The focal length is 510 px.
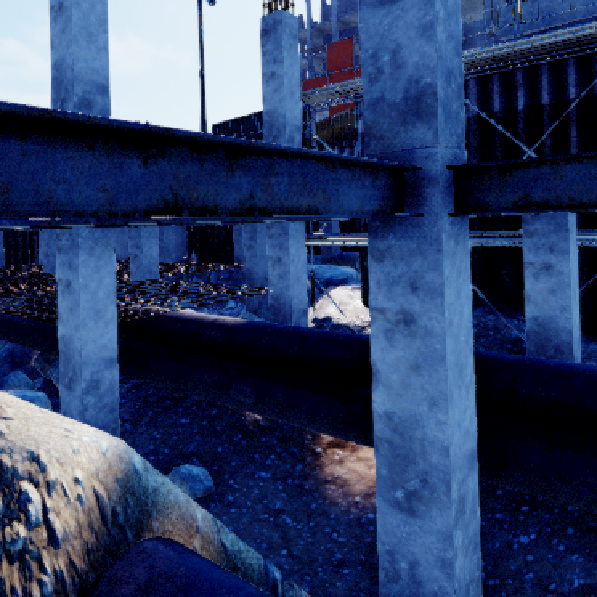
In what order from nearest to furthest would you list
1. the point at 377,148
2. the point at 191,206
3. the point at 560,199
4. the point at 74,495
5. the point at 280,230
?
1. the point at 191,206
2. the point at 74,495
3. the point at 560,199
4. the point at 377,148
5. the point at 280,230

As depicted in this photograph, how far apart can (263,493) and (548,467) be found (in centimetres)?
439

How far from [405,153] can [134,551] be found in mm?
3227

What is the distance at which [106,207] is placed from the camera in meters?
1.87

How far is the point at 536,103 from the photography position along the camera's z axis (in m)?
12.0

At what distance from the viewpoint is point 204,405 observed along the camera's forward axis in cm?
1037

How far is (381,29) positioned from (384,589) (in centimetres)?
451

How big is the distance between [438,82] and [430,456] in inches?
111

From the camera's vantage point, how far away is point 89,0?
255 inches

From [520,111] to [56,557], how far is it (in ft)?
41.4

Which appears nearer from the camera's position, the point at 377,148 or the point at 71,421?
the point at 71,421

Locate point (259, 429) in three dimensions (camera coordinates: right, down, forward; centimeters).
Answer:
(-79, 229, 978)

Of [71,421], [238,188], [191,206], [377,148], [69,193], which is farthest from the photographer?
[377,148]

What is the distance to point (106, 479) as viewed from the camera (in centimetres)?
332

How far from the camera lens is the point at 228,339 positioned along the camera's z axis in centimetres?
859

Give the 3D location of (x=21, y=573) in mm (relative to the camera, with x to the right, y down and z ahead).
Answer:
(-1473, 1425, 2779)

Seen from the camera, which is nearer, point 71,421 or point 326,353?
point 71,421

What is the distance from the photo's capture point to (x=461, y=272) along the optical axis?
432 cm

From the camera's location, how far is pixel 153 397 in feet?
36.1

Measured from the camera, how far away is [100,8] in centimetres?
665

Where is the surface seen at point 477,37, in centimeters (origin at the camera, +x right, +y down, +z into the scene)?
(1196, -1780, 3437)

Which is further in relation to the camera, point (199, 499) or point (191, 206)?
point (199, 499)

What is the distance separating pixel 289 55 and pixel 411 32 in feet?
24.4
